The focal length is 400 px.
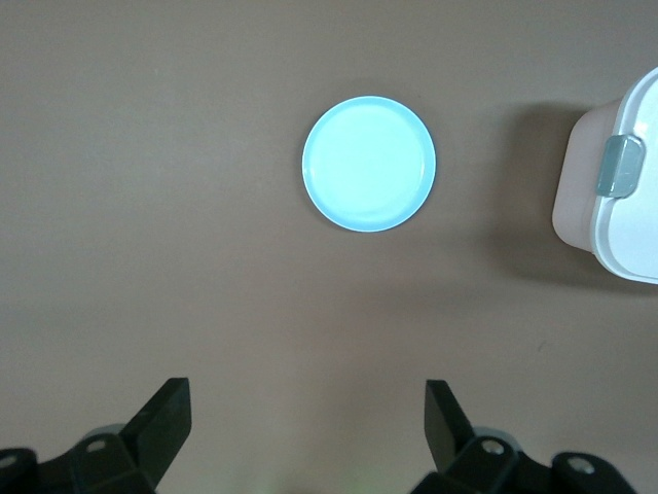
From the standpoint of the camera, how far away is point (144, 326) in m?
0.61

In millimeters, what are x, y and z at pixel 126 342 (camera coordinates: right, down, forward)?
(-318, 140, 613)

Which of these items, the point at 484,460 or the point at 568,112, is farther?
the point at 568,112

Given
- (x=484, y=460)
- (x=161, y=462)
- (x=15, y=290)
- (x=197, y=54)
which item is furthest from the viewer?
(x=15, y=290)

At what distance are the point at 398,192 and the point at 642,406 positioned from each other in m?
0.53

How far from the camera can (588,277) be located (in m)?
0.60

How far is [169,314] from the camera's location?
60.6cm

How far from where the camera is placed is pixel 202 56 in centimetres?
54.8

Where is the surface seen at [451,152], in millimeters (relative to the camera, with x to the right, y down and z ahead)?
(172, -141, 571)

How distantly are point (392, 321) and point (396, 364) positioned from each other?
71 mm

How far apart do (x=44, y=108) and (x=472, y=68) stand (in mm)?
604

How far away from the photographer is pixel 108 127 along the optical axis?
1.845 ft

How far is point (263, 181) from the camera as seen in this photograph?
57.6 centimetres

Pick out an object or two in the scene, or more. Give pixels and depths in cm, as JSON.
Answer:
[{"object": "blue plate", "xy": [369, 164], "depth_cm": 56.8}]

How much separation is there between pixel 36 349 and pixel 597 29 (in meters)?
0.95

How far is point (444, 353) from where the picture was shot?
24.37 inches

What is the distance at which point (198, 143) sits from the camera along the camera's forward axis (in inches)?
22.31

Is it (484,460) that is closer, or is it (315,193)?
(484,460)
